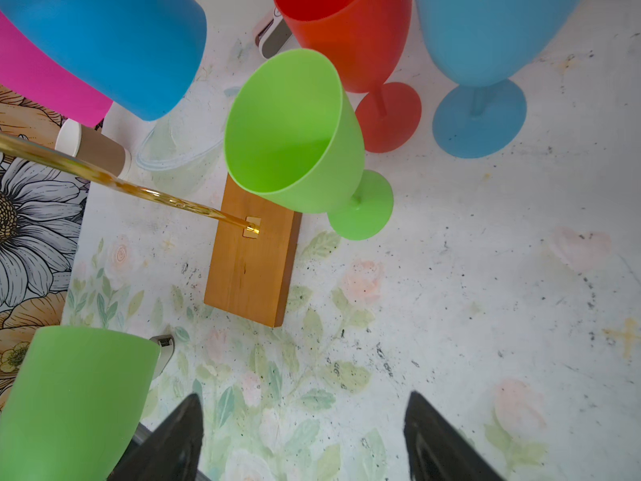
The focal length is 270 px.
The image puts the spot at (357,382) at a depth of 0.277 meters.
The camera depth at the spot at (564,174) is 0.240 meters.
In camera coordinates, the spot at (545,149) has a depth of 0.248 meters.
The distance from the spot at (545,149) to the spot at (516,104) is 0.047 meters.
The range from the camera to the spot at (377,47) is 0.184 meters.
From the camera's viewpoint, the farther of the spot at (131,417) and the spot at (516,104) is the spot at (516,104).
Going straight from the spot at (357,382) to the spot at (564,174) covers 0.252 meters.
